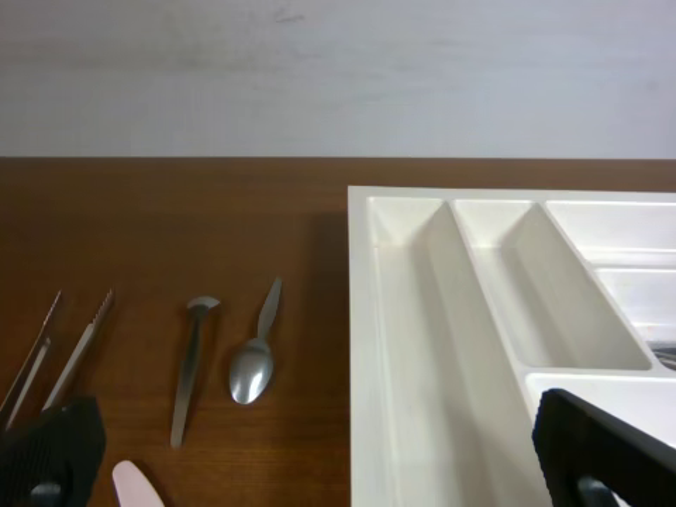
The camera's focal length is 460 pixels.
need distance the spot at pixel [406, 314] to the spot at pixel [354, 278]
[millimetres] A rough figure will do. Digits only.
68
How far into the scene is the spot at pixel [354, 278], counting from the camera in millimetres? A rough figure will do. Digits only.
328
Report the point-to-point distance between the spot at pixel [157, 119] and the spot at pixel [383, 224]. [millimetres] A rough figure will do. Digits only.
348
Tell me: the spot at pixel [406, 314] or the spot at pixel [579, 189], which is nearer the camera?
spot at pixel [406, 314]
